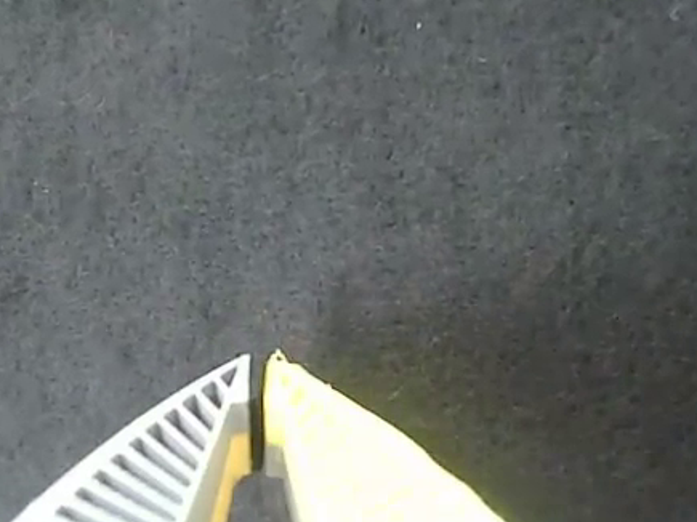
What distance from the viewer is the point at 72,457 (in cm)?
14.8

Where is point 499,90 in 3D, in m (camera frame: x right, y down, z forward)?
(0.026, -0.030, 0.130)

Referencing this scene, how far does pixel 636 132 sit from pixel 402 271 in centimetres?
4.5

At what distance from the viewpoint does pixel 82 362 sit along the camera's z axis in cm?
14.7

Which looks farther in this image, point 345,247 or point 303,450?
point 345,247

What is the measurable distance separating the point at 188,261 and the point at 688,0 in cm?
9.8

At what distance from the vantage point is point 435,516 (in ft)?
0.29

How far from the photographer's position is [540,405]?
0.13 m

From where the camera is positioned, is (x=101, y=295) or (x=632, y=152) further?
(x=101, y=295)

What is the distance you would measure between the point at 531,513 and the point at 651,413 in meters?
0.03

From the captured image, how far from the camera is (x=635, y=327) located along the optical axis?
126 mm

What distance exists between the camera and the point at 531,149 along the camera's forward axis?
129mm

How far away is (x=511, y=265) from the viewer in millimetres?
130

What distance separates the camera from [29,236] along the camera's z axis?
15.0cm

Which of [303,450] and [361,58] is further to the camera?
[361,58]

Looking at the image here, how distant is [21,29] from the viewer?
0.15 m

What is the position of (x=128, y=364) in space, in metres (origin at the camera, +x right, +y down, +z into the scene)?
(-0.044, 0.021, 0.145)

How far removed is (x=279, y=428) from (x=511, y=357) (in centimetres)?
4.4

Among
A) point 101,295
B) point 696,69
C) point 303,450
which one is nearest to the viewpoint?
point 303,450

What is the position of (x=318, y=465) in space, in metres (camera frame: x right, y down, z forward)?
(-0.004, 0.027, 0.098)

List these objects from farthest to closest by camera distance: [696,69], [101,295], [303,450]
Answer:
[101,295]
[696,69]
[303,450]

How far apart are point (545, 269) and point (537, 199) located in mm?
12
